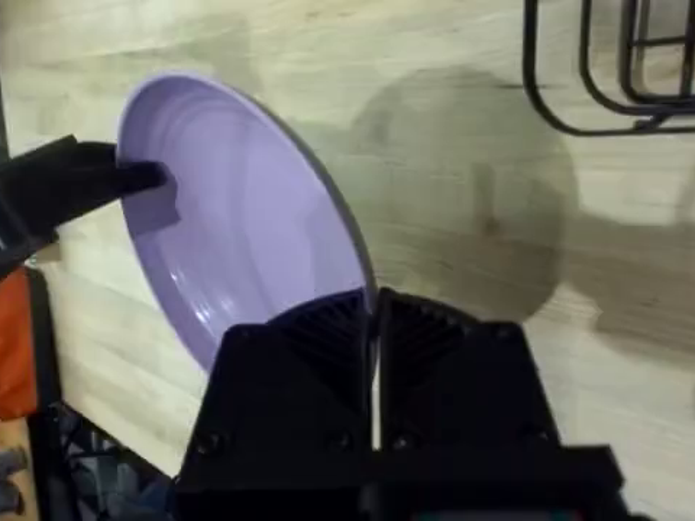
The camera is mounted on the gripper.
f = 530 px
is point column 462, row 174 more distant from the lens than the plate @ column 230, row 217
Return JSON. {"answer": true}
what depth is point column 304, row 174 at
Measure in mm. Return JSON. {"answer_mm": 209}
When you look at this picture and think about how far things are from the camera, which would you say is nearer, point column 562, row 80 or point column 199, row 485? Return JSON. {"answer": "point column 199, row 485"}
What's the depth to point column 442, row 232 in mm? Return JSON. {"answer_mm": 353}
